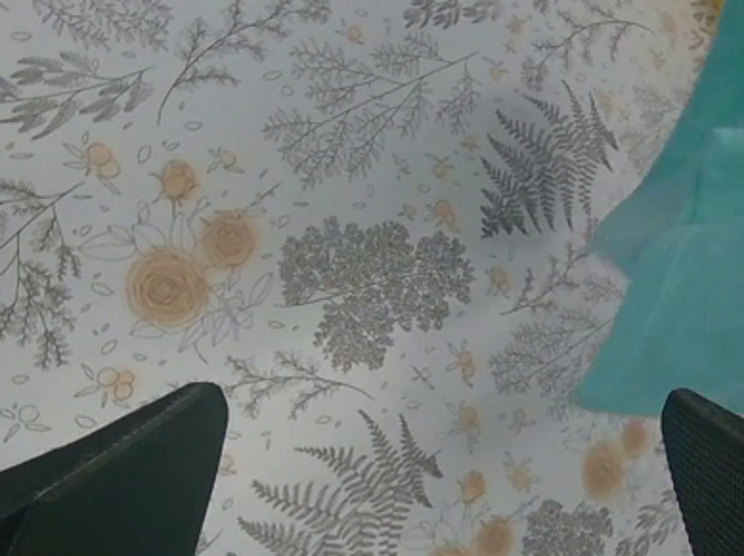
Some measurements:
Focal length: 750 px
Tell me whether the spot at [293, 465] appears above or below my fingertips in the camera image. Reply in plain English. In the camera image, the spot at [293, 465] is below the fingertips.
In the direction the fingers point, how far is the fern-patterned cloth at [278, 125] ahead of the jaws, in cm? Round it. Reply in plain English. Counting only the direction the gripper points, the fern-patterned cloth at [278, 125] is ahead of the jaw tips by 26 centimeters.
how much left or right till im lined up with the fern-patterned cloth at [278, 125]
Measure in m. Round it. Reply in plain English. The lateral shift required before the jaws line up with the fern-patterned cloth at [278, 125] is 0.09 meters to the left.
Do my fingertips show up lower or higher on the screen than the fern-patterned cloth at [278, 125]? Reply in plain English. In the frame, the fingertips appear lower than the fern-patterned cloth at [278, 125].
